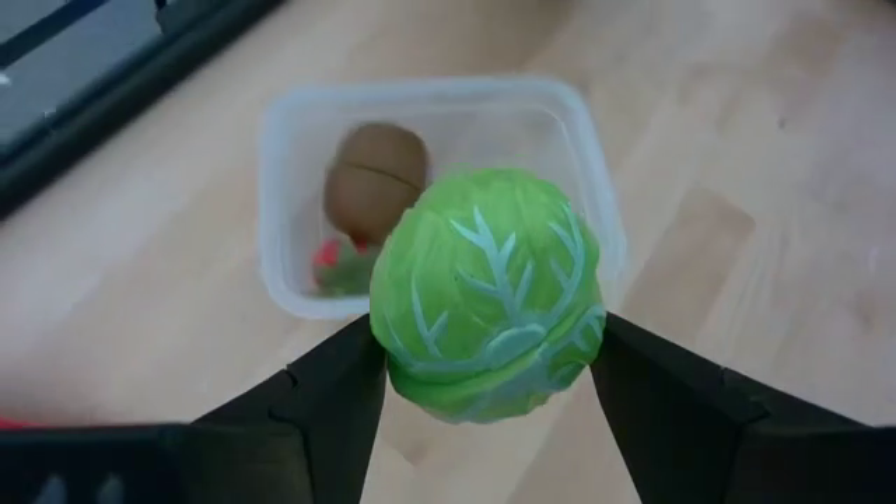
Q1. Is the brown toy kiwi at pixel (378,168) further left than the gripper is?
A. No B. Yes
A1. B

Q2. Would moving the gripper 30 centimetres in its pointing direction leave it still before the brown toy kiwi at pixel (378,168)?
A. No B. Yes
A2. A

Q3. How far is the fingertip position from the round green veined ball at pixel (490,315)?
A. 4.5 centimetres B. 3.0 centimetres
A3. B

